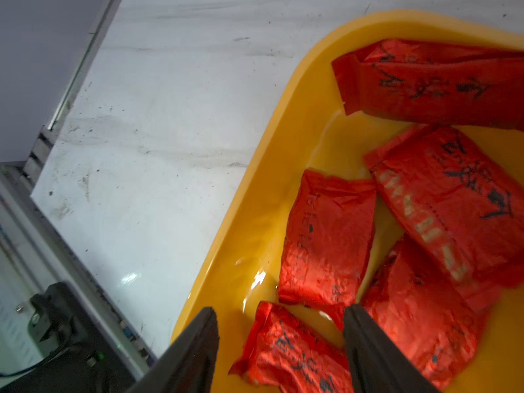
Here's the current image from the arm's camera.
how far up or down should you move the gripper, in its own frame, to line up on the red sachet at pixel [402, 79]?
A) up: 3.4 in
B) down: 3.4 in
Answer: A)
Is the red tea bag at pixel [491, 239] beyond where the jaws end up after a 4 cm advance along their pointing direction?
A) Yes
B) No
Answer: B)
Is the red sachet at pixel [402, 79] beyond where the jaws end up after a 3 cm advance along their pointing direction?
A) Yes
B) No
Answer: A)
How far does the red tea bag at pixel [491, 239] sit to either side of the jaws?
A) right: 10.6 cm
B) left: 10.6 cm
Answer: A)
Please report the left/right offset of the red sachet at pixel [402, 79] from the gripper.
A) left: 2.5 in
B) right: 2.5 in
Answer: B)
